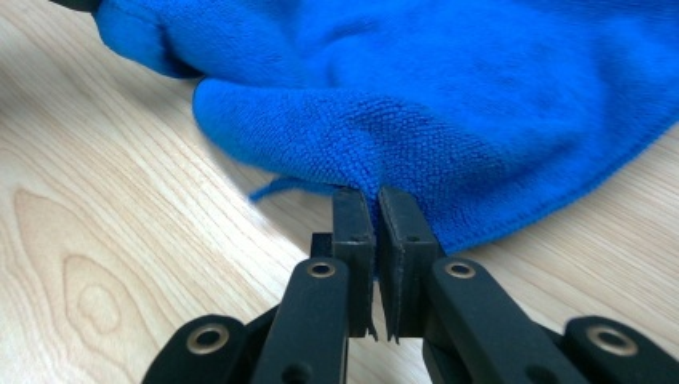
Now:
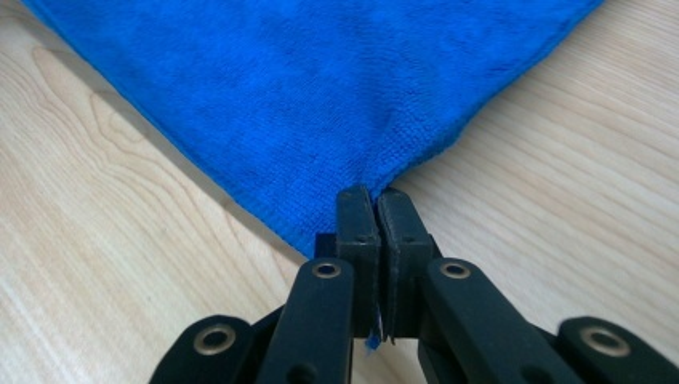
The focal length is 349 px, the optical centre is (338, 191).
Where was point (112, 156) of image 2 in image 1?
[74, 351]
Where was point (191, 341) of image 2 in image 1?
on the gripper
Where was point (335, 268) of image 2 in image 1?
on the gripper
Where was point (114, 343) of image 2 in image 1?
out of view
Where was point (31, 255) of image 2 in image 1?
out of view
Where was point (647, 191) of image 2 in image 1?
out of view
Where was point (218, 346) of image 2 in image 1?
on the gripper
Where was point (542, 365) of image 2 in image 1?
on the gripper
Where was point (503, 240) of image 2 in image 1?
out of view
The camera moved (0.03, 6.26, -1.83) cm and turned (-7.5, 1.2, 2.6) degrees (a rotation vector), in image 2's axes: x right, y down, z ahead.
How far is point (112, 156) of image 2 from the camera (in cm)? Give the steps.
Same point in image 1: (74, 351)
Lens distortion: small
Corrected for the turn = (74, 351) rotated by (7.5, -1.2, -2.6) degrees = (83, 312)
Disparity in y = 312 - 156 = 156 px
Pixels from centre = 312 - 191 = 121 px
Depth = (focal length * move down - pixels from centre * move ahead) / disparity = (349 * 6.26 - 121 * (-1.83)) / 156 = (2184.74 - (-221.43)) / 156 = 2406.17 / 156 = 15.4 cm
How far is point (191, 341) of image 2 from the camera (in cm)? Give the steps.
Same point in image 1: it moves with the camera, so can't triangulate
Estimated depth ~ 5.5 cm
